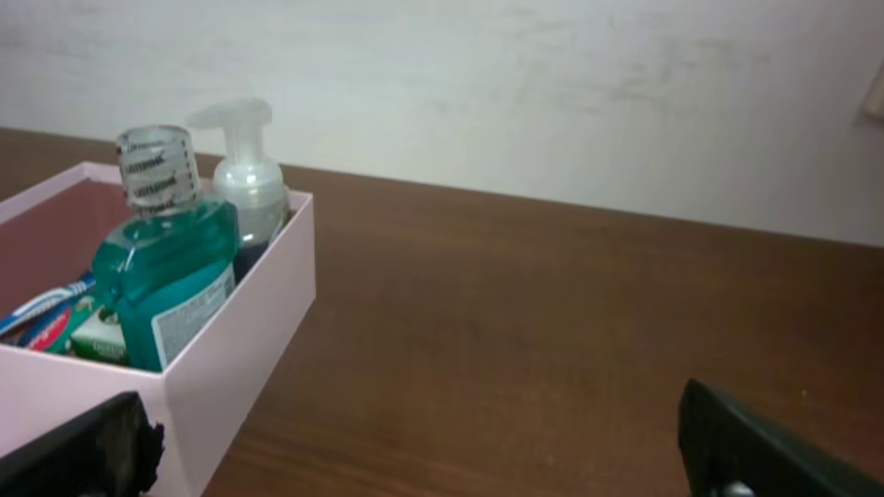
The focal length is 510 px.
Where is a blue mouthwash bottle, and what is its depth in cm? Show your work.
Location: (162, 266)
Endpoints: (107, 237), (232, 263)
Apparent span = √((232 − 107)² + (263 − 237)²) = 128 px
Physical span ≈ 6.2 cm
Distance from the camera = focal length × physical span / apparent span = 510 × 6.2 / 128 = 24.7 cm
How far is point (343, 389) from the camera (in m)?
0.33
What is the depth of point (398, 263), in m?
0.47
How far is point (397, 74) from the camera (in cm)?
58.8
